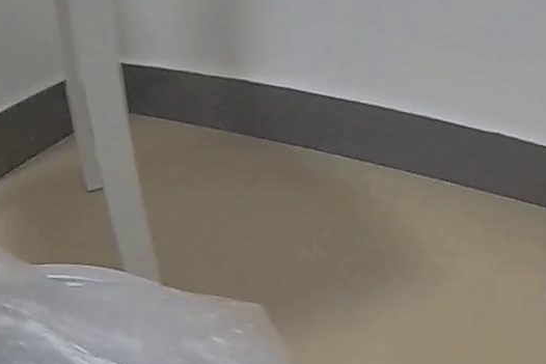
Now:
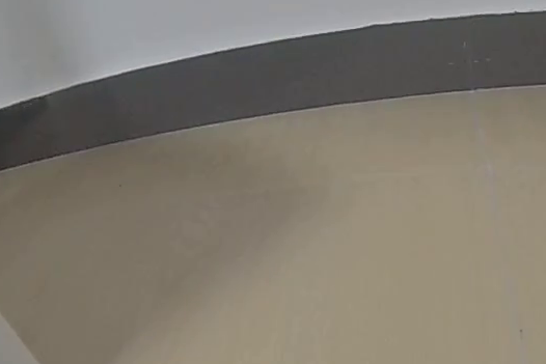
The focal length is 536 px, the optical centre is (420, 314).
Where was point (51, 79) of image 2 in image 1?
[219, 65]
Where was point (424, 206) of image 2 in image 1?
[487, 309]
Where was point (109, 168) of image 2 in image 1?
[244, 160]
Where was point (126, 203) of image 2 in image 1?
[254, 204]
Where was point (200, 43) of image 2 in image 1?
[356, 89]
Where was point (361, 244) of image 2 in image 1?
[432, 323]
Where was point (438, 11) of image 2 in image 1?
out of view
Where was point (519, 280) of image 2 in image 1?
out of view
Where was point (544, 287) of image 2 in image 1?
out of view
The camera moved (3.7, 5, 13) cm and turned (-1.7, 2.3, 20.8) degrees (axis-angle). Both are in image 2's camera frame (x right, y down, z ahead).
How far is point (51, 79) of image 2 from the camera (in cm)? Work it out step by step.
Match in image 1: (219, 65)
Lens distortion: too large to triangulate
Depth by eye ≈ 60.7 cm
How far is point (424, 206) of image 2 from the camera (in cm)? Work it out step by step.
Match in image 1: (487, 309)
Lens distortion: small
Corrected for the turn = (487, 309) rotated by (1.7, -2.3, -20.8) degrees = (457, 274)
Parallax in y = 274 - 206 = 68 px
Pixels from centre = 274 - 314 = -40 px
Depth = (focal length · move down - pixels from centre · move ahead) / parallax = (536 · 5 - (-40) · 13) / 68 = (2680 - (-520)) / 68 = 3200 / 68 = 47.1 cm
